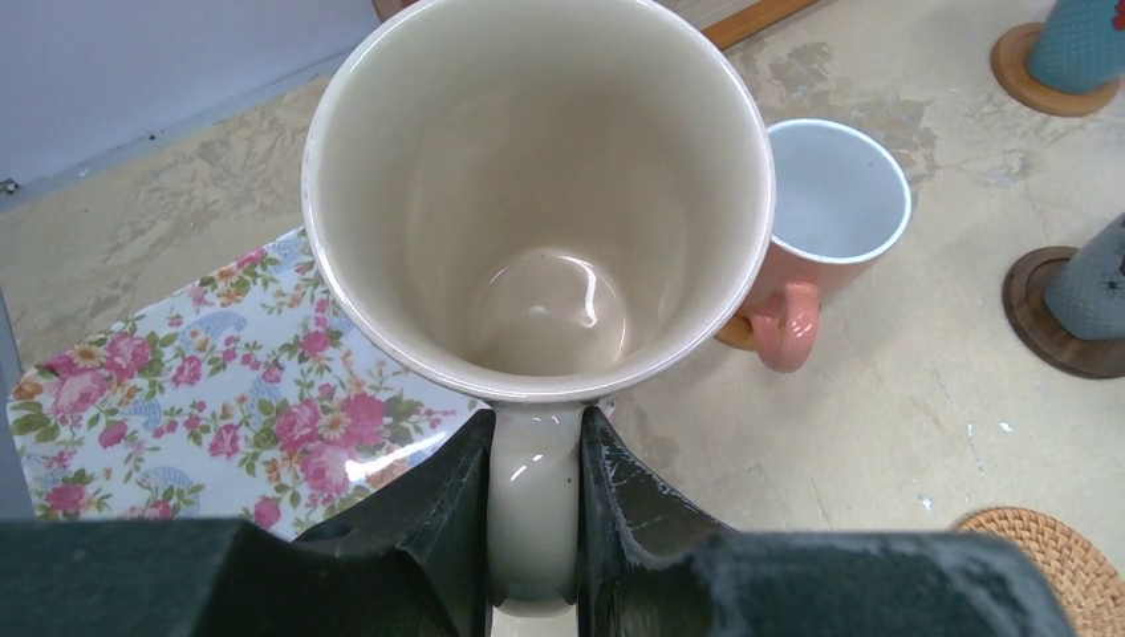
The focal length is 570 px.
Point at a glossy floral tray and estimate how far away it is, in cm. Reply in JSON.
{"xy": [228, 408], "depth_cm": 32.9}
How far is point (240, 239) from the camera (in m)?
0.378
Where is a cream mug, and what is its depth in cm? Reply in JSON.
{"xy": [536, 171], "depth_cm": 16.3}
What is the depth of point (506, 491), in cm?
11.2
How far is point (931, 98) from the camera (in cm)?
42.7
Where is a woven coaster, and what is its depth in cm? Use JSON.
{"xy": [1084, 577], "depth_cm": 29.5}
